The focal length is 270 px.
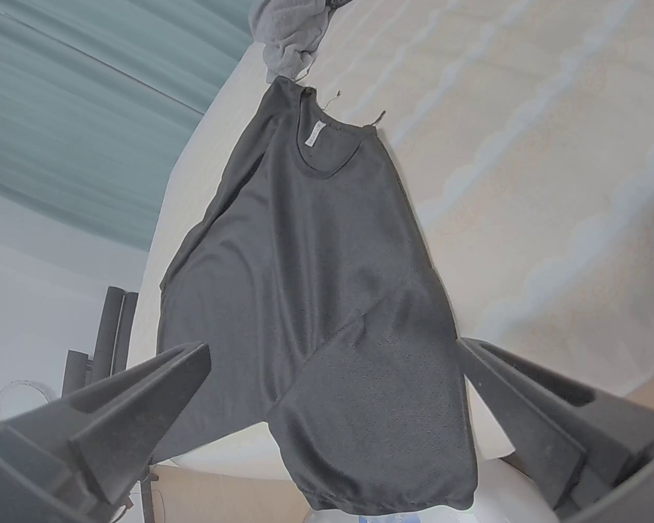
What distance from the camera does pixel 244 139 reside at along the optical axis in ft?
1.25

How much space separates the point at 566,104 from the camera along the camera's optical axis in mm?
103

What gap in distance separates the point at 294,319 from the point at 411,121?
186 millimetres

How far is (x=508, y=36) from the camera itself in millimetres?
131

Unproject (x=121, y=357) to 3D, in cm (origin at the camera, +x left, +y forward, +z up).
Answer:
(165.4, 188.2, -84.4)

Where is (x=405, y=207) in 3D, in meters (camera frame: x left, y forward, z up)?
(-0.052, 0.174, 0.035)

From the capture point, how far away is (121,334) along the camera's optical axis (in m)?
1.97

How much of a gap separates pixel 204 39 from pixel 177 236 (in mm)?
1252

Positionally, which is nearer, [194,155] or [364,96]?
[364,96]

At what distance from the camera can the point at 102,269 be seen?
2055 mm

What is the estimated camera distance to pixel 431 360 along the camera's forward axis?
139 mm

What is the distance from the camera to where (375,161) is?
7.99 inches

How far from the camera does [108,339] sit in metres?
1.88

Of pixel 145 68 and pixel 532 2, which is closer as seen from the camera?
pixel 532 2

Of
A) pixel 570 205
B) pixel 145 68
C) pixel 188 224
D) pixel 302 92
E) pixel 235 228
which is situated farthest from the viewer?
pixel 145 68

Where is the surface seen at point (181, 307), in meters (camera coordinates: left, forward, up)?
(0.265, 0.468, -0.092)

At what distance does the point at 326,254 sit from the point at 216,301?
214 mm

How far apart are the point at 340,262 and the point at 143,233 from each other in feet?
8.81

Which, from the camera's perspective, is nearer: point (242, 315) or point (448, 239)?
point (448, 239)

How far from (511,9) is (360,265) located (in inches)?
9.36

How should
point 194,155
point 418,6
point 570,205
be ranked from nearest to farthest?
point 570,205 < point 418,6 < point 194,155

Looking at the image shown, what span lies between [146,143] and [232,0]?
1.10 meters

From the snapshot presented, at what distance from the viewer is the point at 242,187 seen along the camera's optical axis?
1.328 ft
